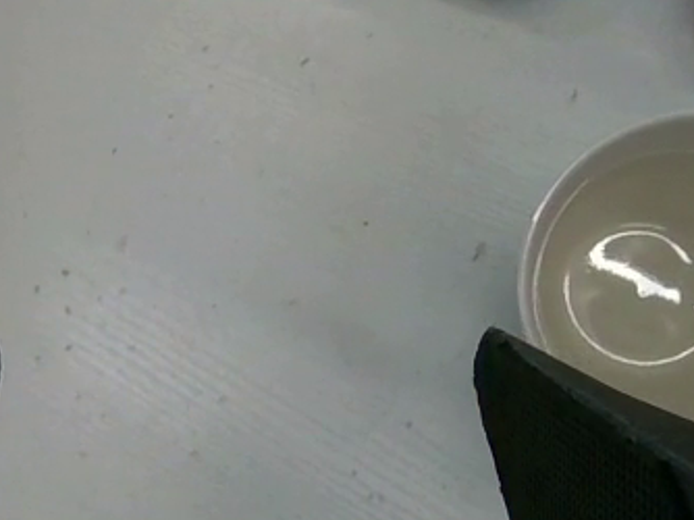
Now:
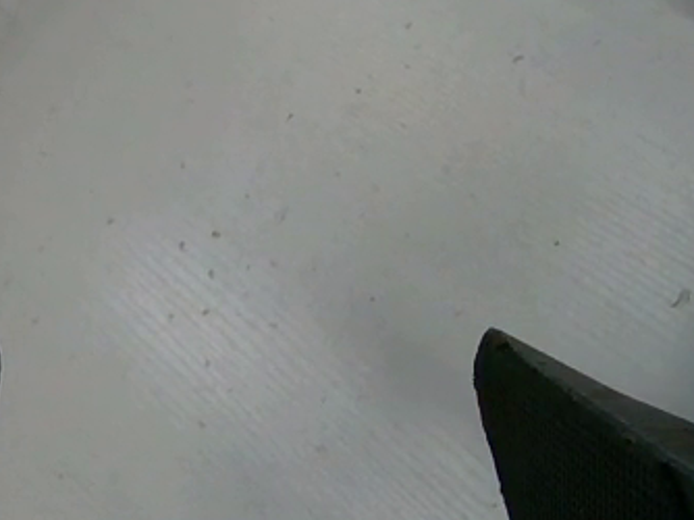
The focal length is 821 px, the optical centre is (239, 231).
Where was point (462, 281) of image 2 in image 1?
[290, 273]
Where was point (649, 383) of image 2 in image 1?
[465, 333]
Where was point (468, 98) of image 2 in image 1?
[268, 106]
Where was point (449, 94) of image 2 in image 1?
[251, 105]
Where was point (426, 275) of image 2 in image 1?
[259, 274]
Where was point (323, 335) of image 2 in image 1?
[177, 348]
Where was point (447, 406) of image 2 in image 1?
[297, 391]
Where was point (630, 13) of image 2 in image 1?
[392, 5]
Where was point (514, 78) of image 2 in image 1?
[304, 80]
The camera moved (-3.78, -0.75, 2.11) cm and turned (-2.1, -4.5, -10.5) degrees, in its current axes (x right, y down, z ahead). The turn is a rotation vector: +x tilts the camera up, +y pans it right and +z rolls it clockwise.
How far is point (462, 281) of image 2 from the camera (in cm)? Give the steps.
Match in image 1: (290, 273)
Lens distortion: small
Without the rotation = (290, 273) rotated by (2.1, 4.5, 10.5) degrees = (349, 258)
Disparity in x = 349 − 462 = -113 px
Pixels from centre = 349 − 239 = 110 px
Depth = (focal length × move right − pixels from centre × move ahead) / disparity = (821 × (-3.78) − 110 × 2.11) / (-113) = (-3103.38 − 232.1) / (-113) = -3335.48 / (-113) = 29.5 cm
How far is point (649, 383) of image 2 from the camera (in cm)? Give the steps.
Match in image 1: (465, 333)
Lens distortion: small
Without the rotation = (465, 333) rotated by (2.1, 4.5, 10.5) degrees = (514, 351)
Disparity in x = 514 − 649 = -135 px
Pixels from centre = 514 − 239 = 275 px
Depth = (focal length × move right − pixels from centre × move ahead) / disparity = (821 × (-3.78) − 275 × 2.11) / (-135) = (-3103.38 − 580.25) / (-135) = -3683.63 / (-135) = 27.3 cm
